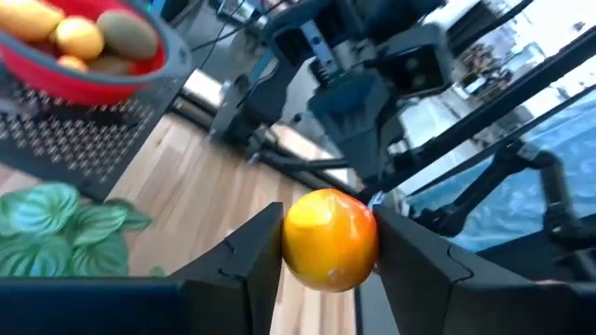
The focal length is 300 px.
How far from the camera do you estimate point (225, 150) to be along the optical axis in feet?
2.193

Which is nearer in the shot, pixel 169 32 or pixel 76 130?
pixel 76 130

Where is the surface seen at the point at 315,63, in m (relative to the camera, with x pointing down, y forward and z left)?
(-0.084, 0.238, -0.012)

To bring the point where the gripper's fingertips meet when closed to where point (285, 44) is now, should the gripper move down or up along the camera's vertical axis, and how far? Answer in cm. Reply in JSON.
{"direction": "up", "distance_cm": 11.2}

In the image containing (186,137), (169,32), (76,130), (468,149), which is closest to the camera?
(76,130)

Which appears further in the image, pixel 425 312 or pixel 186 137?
pixel 186 137

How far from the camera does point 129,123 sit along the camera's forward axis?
1.266 feet

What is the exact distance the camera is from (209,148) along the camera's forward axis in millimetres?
642

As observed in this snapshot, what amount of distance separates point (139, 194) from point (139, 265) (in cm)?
11.7

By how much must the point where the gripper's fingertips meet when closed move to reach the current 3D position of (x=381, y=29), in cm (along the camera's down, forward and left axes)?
(-14.8, 16.5, -6.4)

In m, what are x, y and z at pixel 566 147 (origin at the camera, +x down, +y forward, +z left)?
(-0.152, 1.982, -1.771)

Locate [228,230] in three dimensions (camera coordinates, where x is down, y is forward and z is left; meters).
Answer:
(0.111, 0.558, 0.132)

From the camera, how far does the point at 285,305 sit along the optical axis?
54.2 centimetres

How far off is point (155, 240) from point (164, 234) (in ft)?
0.060

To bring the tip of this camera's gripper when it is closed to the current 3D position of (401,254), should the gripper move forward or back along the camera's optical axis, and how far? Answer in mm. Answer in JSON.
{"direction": "back", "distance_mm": 31}

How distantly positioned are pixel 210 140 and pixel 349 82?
49.3cm

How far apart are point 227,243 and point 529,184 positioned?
8.520 ft

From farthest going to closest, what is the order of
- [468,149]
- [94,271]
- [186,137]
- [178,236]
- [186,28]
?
[468,149], [186,28], [186,137], [178,236], [94,271]

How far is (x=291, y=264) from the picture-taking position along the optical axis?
0.297 feet

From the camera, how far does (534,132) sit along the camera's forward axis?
90.60 inches

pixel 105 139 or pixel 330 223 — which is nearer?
pixel 330 223

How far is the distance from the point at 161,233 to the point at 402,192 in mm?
2823

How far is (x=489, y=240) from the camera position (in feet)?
7.300

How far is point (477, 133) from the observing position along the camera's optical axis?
61.7 centimetres

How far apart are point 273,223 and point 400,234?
0.117 feet

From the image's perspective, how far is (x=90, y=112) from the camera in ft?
1.182

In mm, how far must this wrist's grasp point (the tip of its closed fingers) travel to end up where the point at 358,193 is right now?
707
